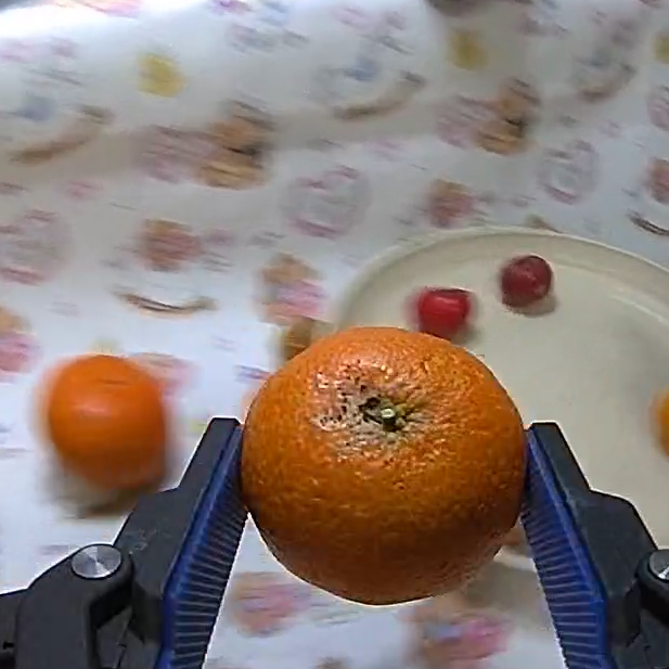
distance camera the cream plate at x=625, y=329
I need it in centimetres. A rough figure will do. 30
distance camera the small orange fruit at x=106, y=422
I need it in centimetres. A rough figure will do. 20
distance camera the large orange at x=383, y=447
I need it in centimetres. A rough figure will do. 10
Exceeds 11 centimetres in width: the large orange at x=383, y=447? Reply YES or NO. NO.
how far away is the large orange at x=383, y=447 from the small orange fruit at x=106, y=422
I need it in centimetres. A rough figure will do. 14
